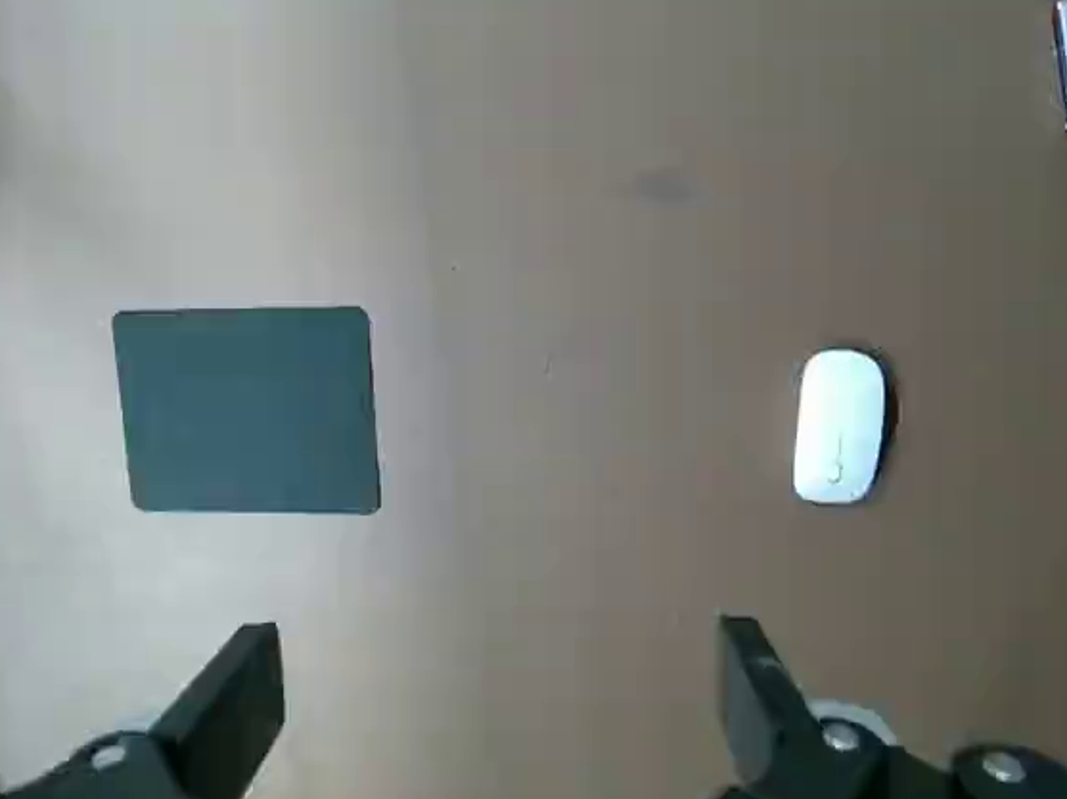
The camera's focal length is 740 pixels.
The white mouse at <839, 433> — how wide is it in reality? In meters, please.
I'd put it at 0.060 meters.
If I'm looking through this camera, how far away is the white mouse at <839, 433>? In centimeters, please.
Its depth is about 52.1 centimeters.
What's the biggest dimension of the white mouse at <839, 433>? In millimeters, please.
It's about 111 millimeters long.
